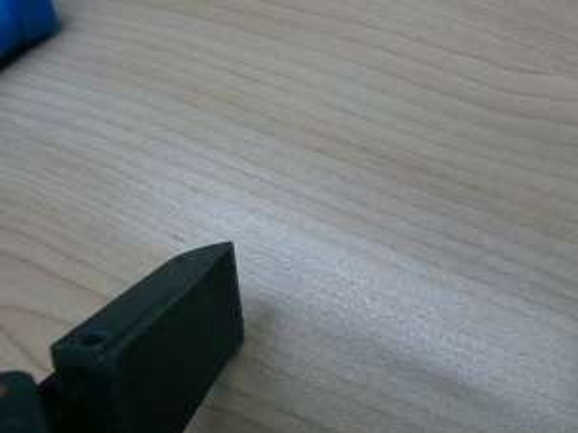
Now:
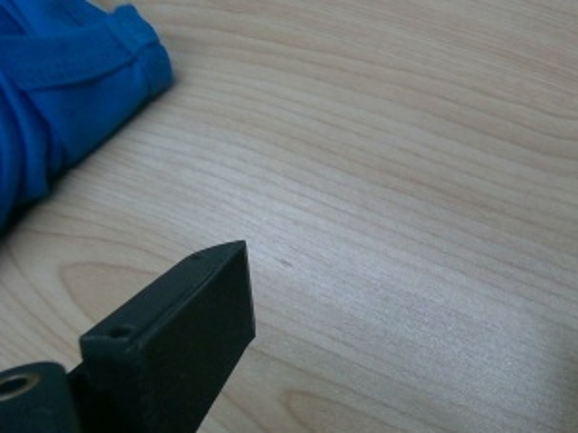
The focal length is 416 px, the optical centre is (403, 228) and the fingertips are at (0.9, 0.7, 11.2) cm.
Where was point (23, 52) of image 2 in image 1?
out of view
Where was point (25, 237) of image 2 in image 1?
out of view
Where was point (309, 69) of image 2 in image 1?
[227, 16]
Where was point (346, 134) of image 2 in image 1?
[264, 88]
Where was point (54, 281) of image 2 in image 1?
out of view
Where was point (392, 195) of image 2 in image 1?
[313, 158]
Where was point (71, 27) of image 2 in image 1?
out of view
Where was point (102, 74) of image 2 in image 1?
out of view
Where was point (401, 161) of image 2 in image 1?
[327, 118]
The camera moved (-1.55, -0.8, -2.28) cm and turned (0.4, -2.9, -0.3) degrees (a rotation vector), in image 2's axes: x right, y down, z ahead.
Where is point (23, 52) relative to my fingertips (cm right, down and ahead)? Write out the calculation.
Same point in image 1: out of view, so can't triangulate
Depth ≈ 13.6 cm
Right of the camera = (x - centre x) · depth / focal length = (23 - 403) · 13.6 / 416 = -12.4 cm
Down from the camera = (y - centre y) · depth / focal length = (52 - 228) · 13.6 / 416 = -5.8 cm
Offset = (right, down, depth) - fingertips = (-12.4, -5.8, 13.6) - (0.9, 0.7, 11.2) = (-13.3, -6.5, 2.4) cm
Between the fingers? no
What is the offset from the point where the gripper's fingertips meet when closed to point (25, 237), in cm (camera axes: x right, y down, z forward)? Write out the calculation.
Same point in image 1: out of view, so can't triangulate
Depth ≈ 14.1 cm
Right of the camera = (x - centre x) · depth / focal length = (25 - 403) · 14.1 / 416 = -12.8 cm
Down from the camera = (y - centre y) · depth / focal length = (237 - 228) · 14.1 / 416 = 0.3 cm
Offset = (right, down, depth) - fingertips = (-12.8, 0.3, 14.1) - (0.9, 0.7, 11.2) = (-13.7, -0.4, 2.9) cm
Between the fingers? no
